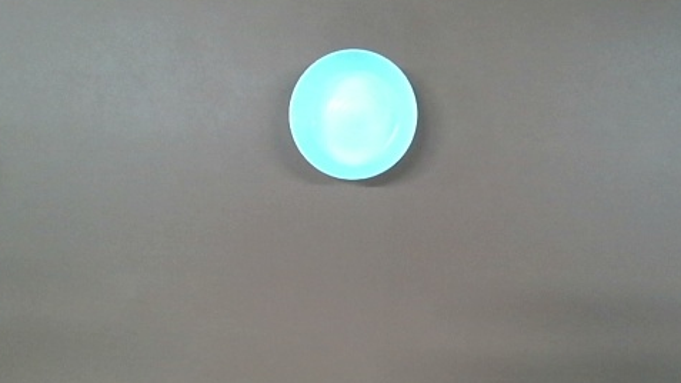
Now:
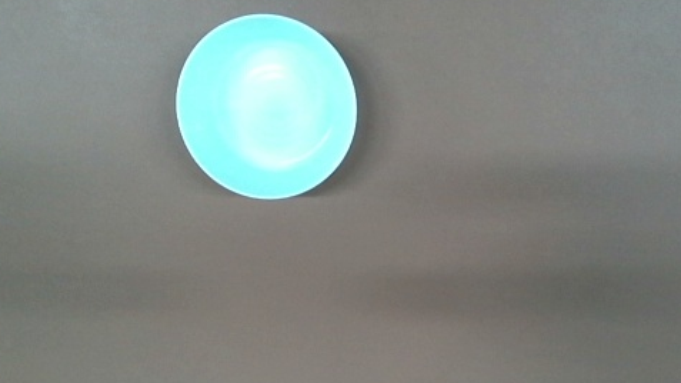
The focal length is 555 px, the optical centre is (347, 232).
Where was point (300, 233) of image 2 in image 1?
[367, 215]
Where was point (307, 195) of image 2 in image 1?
[375, 182]
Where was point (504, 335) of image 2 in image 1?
[525, 304]
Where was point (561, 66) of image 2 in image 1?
[566, 95]
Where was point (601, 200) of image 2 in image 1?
[599, 197]
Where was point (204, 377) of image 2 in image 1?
[283, 331]
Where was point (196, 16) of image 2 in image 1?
[303, 53]
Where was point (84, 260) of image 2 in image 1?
[201, 230]
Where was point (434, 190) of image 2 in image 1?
[471, 185]
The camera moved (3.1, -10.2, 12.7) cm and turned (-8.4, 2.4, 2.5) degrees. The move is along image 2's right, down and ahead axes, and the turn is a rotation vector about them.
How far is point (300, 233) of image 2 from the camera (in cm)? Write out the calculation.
In image 1: (367, 215)
Lens distortion: small
With the camera's turn undone = (367, 215) rotated by (8.4, -2.4, -2.5) degrees = (341, 132)
Shift in y = 132 − 233 = -101 px
Pixels from centre = 132 − 232 = -100 px
Depth = (focal length × move down − pixels from centre × move ahead) ÷ shift = (555 × (-10.2) − (-100) × 12.7) ÷ (-101) = (-5661 − (-1270)) ÷ (-101) = -4391 ÷ (-101) = 43.5 cm
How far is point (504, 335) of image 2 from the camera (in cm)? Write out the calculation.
In image 1: (525, 304)
Lens distortion: small
With the camera's turn undone = (525, 304) rotated by (8.4, -2.4, -2.5) degrees = (500, 215)
Shift in y = 215 − 335 = -120 px
Pixels from centre = 215 − 232 = -17 px
Depth = (focal length × move down − pixels from centre × move ahead) ÷ shift = (555 × (-10.2) − (-17) × 12.7) ÷ (-120) = (-5661 − (-215.9)) ÷ (-120) = -5445.1 ÷ (-120) = 45.4 cm
